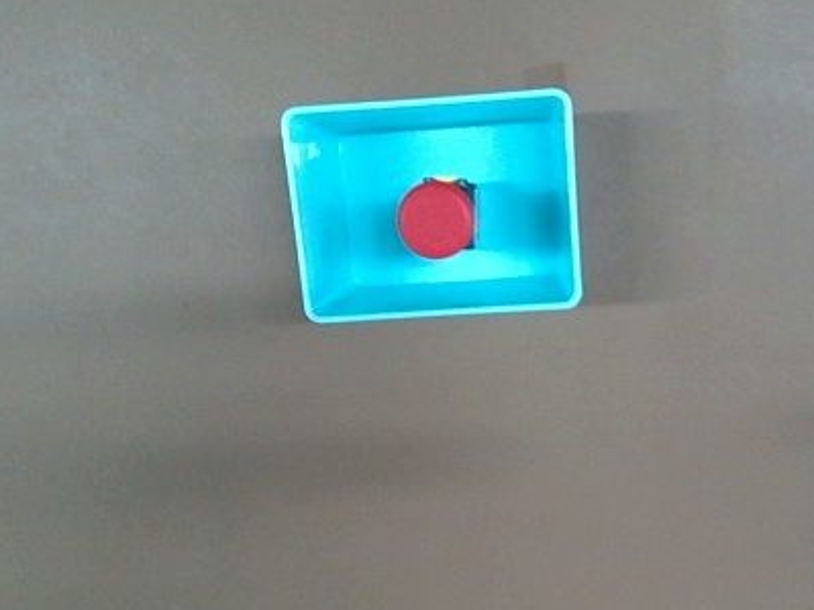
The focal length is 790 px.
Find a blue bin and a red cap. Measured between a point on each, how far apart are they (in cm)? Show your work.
Blue bin: at (358, 156), depth ≈ 45.8 cm
Red cap: at (439, 221), depth ≈ 39.0 cm
Gap in the image plane ≈ 7.4 cm
Depth gap = 45.8 − 39.0 = 6.8 cm
Distance = √(gap in the image plane² + depth gap²) = √(7.4² + 6.8²) = 10.0 cm
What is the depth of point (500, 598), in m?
0.524
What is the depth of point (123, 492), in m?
0.513
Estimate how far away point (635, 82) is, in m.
0.448
